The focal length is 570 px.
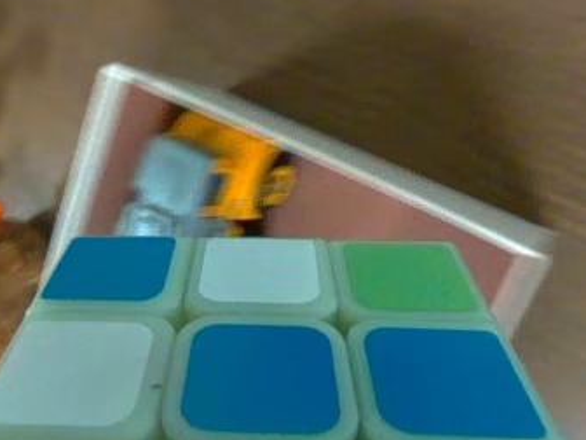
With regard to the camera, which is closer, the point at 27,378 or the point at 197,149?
the point at 27,378

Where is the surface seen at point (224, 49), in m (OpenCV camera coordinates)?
(-0.041, -0.099, 0.329)

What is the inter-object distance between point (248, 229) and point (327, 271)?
0.221 m

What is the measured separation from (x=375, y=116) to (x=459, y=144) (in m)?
0.044

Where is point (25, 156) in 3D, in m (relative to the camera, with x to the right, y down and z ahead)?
(-0.201, -0.048, 0.407)

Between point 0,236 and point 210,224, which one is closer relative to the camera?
point 210,224

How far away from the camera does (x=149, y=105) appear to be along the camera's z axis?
0.274m

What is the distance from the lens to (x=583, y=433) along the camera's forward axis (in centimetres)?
25.8

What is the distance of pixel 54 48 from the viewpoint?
1.278ft

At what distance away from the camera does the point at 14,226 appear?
14.83 inches

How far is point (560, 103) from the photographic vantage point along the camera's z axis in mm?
256

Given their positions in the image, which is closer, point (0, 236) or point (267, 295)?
point (267, 295)

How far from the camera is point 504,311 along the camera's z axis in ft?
0.614

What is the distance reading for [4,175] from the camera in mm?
419

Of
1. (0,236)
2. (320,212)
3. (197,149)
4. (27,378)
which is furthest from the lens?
(0,236)

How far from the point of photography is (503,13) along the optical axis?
0.265 metres

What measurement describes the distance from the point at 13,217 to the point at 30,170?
42mm

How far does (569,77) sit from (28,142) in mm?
348

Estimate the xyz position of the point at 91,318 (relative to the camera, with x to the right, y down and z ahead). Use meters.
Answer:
(-0.028, 0.014, 0.077)

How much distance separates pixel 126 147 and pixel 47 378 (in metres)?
0.219

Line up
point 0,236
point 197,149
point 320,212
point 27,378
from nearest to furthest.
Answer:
point 27,378, point 197,149, point 320,212, point 0,236

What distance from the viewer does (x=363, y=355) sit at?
0.250ft
